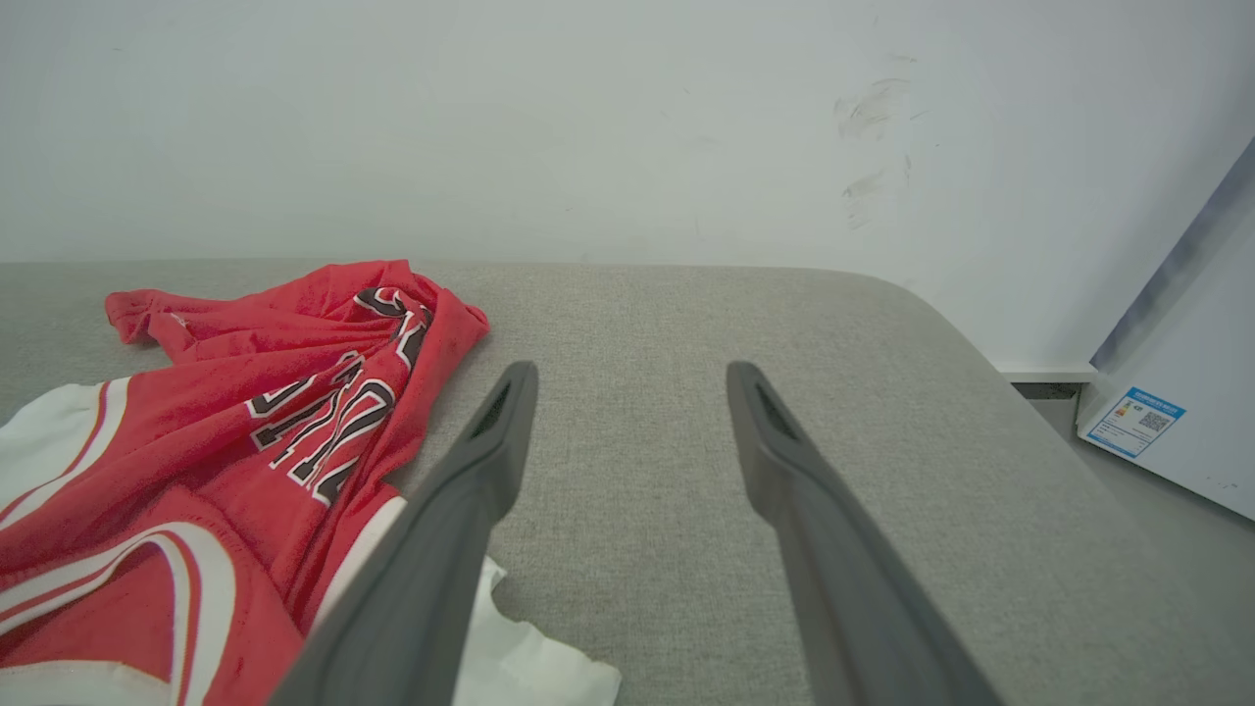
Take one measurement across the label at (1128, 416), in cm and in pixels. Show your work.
Real span ≈ 8.0 cm
Endpoints: (1115, 403), (1152, 442)
Apparent span = √((1152 - 1115)² + (442 - 403)²) = 54 px
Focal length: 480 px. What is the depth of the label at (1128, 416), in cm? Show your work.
Distance from the camera = focal length · real span / apparent span = 480 · 8.0 / 54 = 71.1 cm
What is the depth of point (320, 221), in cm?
59.0
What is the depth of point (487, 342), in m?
0.319
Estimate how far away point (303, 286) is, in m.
0.312
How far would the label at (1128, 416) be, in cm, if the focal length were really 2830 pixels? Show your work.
Distance from the camera = focal length · real span / apparent span = 2830 · 8.0 / 54 = 419.3 cm
